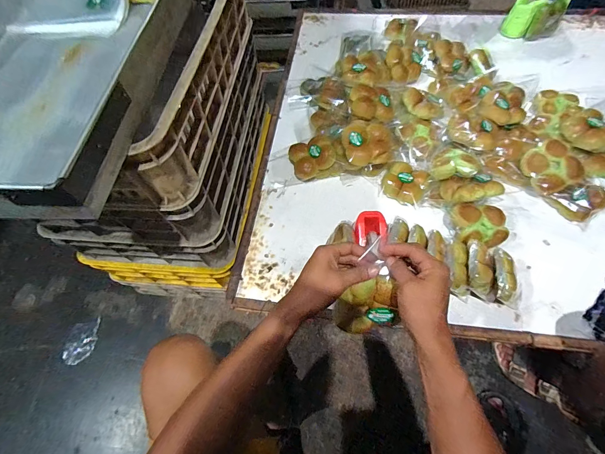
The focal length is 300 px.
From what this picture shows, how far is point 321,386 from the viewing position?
0.82 metres

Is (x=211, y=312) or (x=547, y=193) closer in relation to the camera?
(x=547, y=193)

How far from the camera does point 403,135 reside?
803 mm

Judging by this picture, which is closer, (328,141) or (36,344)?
(328,141)

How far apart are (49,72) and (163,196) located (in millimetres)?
269

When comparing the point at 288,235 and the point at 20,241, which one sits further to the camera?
the point at 20,241

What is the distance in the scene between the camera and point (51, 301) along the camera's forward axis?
1004 millimetres

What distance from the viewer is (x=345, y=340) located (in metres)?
0.86

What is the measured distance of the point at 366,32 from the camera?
1.12 meters

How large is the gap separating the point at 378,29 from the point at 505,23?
16.93 inches

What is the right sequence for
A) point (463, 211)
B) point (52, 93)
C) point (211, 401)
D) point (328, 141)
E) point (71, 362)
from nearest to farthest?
point (211, 401) → point (52, 93) → point (463, 211) → point (328, 141) → point (71, 362)

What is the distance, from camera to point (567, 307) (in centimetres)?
62.8

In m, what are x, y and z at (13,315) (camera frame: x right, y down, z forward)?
(-0.950, 0.291, 0.993)

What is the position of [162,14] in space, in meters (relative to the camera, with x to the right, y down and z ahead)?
(-0.212, -0.322, 0.458)

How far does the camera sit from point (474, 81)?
2.876 ft

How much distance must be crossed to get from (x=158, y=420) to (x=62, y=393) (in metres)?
0.72

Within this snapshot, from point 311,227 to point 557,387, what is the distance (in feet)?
2.29

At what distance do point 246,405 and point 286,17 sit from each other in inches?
55.39

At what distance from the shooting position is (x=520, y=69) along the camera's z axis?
0.98 meters

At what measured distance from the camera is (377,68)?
0.90m

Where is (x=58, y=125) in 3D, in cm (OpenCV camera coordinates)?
(-33.6, -14.0, 41.7)

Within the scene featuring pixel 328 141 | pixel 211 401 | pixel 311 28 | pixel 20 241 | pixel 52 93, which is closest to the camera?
pixel 211 401

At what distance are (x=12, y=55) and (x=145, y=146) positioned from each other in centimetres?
36.7
